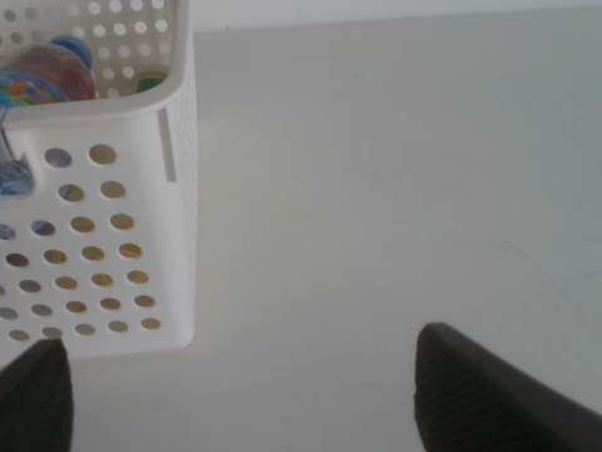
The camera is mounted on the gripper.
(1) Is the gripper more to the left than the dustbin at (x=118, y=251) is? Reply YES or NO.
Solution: NO
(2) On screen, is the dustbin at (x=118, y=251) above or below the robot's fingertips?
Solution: above
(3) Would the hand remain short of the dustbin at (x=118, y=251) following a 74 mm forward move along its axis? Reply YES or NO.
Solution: YES
